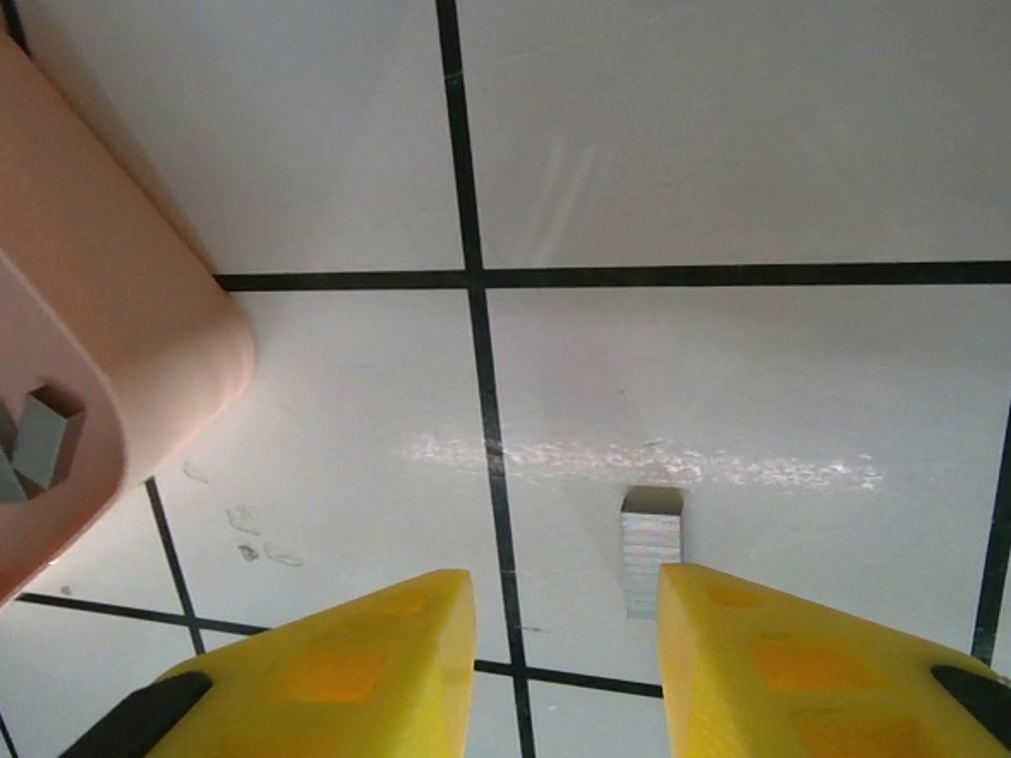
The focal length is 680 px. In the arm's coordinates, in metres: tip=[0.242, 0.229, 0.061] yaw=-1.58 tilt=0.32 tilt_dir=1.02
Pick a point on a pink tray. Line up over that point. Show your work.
Pink tray: pixel (115, 319)
Going straight down, the gripper lands at: (628, 447)
Gap right in the image: about -0.085 m
Gap up in the image: about 0.032 m
Image right, in the arm's axes = (cos(yaw), sin(yaw)) = (cos(-1.58), sin(-1.58)) = (-0.009, -1.000)
Image up, in the arm's axes = (-sin(yaw), cos(yaw)) = (1.000, -0.009)
Move = gap right * image right + gap up * image up = -0.085 * (-0.009, -1.000) + 0.032 * (1.000, -0.009) = (0.033, 0.085) m
New position = tip + move = (0.242, 0.229) + (0.033, 0.085) = (0.275, 0.314) m
Distance to move = sqrt(0.033^2 + 0.085^2) = 0.091 m
Lined up already (within 0.02 m)? 0.091 >= 0.02, so no
